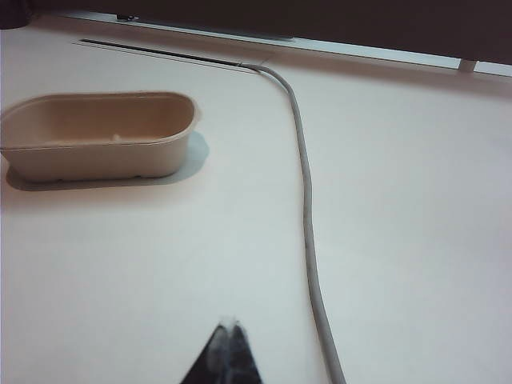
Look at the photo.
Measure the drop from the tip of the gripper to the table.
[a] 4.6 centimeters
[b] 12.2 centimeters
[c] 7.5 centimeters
[b]
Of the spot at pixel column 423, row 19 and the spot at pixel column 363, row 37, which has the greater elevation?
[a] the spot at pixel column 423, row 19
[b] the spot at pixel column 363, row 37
[a]
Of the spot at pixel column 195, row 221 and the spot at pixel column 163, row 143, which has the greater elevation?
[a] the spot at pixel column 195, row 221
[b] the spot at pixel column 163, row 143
[b]
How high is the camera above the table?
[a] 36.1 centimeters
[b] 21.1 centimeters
[b]
